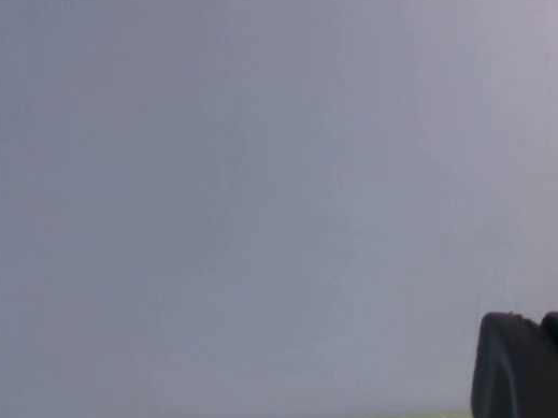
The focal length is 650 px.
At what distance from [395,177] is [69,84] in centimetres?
40.2

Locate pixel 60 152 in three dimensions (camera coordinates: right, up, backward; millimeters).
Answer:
(-247, 64, -742)

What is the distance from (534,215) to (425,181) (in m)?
0.15

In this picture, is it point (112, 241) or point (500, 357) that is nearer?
point (500, 357)

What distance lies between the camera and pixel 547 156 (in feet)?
2.77

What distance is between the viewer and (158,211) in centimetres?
76.6

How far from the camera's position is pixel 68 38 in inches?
28.95

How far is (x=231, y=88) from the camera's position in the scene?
0.77m

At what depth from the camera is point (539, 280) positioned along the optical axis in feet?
2.79

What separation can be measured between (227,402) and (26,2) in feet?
1.70

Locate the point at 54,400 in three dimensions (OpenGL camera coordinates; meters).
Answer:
(-0.264, -0.225, -0.763)

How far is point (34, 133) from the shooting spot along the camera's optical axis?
73.6cm

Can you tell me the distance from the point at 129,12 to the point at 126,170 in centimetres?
17.8

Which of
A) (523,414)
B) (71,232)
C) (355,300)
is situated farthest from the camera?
(355,300)

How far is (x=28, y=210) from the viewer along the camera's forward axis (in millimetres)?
740

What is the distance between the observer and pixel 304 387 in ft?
2.66

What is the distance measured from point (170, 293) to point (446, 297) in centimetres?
35.1

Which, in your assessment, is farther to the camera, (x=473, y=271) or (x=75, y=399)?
(x=473, y=271)

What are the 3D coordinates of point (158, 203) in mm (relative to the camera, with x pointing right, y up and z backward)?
(-142, 6, -765)

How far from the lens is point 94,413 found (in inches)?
30.40

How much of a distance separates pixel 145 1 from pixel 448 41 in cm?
36.9

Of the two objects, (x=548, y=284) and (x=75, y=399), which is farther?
(x=548, y=284)

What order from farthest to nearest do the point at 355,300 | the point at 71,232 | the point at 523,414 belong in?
the point at 355,300, the point at 71,232, the point at 523,414
